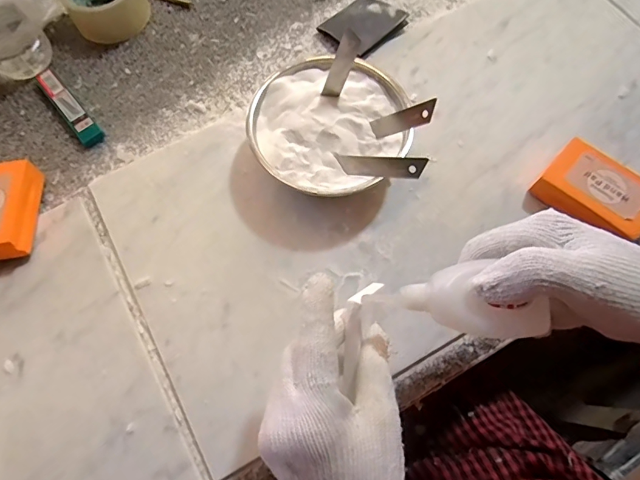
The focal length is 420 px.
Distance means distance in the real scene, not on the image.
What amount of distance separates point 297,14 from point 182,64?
5.98 inches

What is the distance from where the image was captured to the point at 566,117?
442mm

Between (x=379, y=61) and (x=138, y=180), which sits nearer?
(x=138, y=180)

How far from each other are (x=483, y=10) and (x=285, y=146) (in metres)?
0.320

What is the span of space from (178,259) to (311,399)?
21.8cm

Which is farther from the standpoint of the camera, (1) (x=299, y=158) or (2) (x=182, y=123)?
(2) (x=182, y=123)

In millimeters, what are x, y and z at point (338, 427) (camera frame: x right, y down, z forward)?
(9, 100, 226)

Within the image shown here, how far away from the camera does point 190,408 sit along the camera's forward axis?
0.347 m

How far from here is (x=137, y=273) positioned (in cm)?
38.7

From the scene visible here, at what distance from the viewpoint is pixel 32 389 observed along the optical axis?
1.145 ft

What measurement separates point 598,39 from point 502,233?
0.373 metres

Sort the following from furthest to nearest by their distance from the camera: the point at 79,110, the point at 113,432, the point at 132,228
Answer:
the point at 79,110 > the point at 132,228 > the point at 113,432

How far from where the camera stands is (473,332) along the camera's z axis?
246 millimetres

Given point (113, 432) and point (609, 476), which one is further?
point (609, 476)

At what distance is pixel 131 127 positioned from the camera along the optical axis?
0.454m

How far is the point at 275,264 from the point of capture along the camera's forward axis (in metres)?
0.390

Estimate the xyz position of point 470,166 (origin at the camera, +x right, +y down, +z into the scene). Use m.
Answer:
(0.149, -0.073, 0.428)

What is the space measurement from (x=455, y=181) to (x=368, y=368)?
0.228m

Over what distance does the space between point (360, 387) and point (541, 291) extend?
0.116 metres

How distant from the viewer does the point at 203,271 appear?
1.277 feet

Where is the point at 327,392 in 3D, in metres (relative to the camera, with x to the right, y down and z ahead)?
(0.004, 0.083, 0.231)

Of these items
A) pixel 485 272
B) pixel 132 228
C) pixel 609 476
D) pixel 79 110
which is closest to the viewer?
pixel 485 272

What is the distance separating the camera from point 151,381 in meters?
0.355
